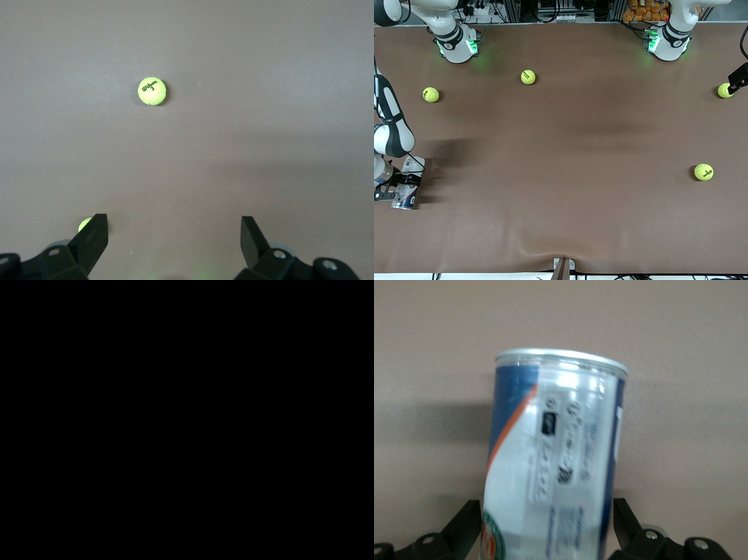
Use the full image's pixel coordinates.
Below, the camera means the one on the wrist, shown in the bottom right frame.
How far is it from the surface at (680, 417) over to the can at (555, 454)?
0.119 m
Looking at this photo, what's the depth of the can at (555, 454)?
0.101 m
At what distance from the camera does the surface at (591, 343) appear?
0.167 m
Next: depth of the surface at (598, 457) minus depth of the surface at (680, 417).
-0.064 m
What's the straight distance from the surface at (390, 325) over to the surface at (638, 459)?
0.208 m
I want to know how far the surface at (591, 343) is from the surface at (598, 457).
0.096 m
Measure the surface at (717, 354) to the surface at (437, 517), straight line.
0.247 m
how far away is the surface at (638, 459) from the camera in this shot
0.173 m
